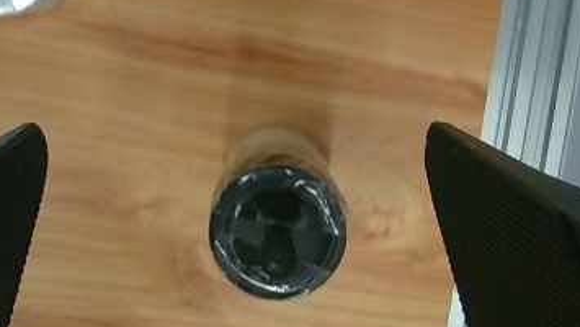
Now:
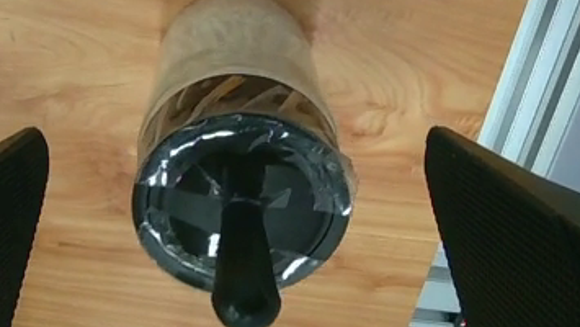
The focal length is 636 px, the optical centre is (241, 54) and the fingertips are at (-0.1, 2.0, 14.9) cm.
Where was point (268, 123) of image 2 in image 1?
[292, 172]
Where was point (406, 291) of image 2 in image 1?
out of view
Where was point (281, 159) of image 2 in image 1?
[300, 197]
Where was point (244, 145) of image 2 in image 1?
[277, 185]
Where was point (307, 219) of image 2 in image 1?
[320, 239]
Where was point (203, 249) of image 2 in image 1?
[254, 262]
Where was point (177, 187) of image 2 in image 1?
[237, 216]
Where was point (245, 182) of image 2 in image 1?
[278, 211]
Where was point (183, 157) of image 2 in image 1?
[241, 193]
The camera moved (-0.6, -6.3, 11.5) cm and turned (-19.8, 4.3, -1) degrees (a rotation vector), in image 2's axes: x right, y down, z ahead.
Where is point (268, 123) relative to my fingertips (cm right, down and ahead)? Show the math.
Match in image 1: (292, 172)
Lens distortion: small
Corrected for the turn = (292, 172) rotated by (19.8, -4.3, 1) degrees = (243, -50)
Parallax in y = -50 - 123 = -173 px
Pixels from centre = -50 - 54 = -104 px
Depth = (focal length * move down - pixels from centre * move ahead) / parallax = (636 * (-6.3) - (-104) * 11.5) / (-173) = (-4006.8 - (-1196)) / (-173) = -2810.8 / (-173) = 16.2 cm
Right of the camera = (x - centre x) * depth / focal length = (268 - 241) * 16.2 / 636 = 0.7 cm
Down from the camera = (y - centre y) * depth / focal length = (123 - 54) * 16.2 / 636 = 1.8 cm
Offset = (right, down, depth) - fingertips = (0.7, 1.8, 16.2) - (-0.1, 2.0, 14.9) = (0.8, -0.2, 1.3) cm
Would closing now pinch that exact spot? maybe
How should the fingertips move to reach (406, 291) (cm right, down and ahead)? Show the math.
Match in image 1: out of view, so can't triangulate
Depth ≈ 32.9 cm
Right of the camera ≈ 8.6 cm
Down from the camera ≈ 12.4 cm
Offset = (right, down, depth) - fingertips = (8.6, 12.4, 32.9) - (-0.1, 2.0, 14.9) = (8.7, 10.4, 18.0) cm
Would closing now pinch that exact spot? no
